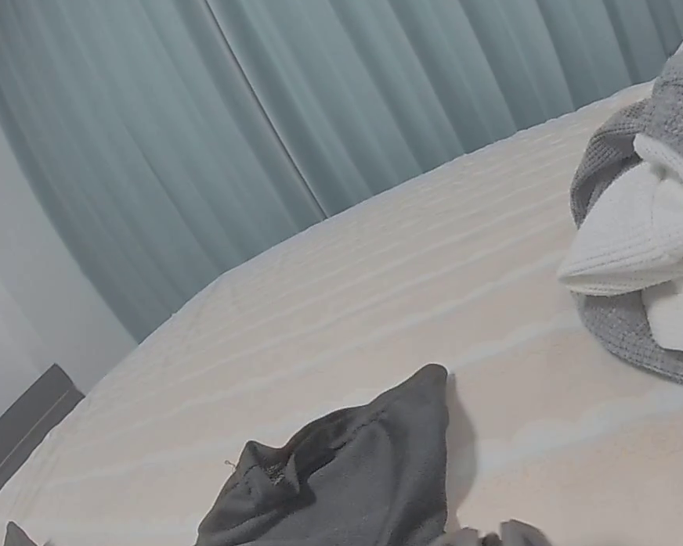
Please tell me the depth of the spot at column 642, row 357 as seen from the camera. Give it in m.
The spot at column 642, row 357 sits about 0.129 m away.
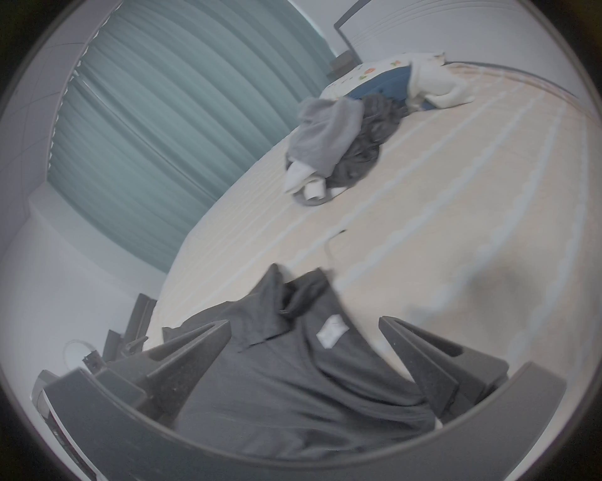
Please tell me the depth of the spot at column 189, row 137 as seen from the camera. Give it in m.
The spot at column 189, row 137 sits about 1.098 m away.
